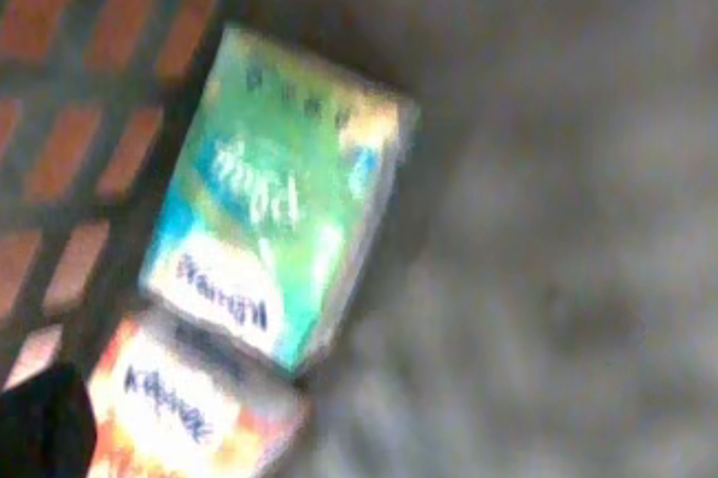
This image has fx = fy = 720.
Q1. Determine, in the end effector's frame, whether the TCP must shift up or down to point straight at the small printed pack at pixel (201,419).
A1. Down

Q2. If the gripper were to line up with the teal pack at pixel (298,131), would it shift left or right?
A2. Left

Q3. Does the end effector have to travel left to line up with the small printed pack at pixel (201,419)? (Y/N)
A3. Y

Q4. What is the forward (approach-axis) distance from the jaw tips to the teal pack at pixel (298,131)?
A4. Approximately 8.5cm

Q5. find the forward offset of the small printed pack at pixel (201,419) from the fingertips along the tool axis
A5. Approximately 6.5cm

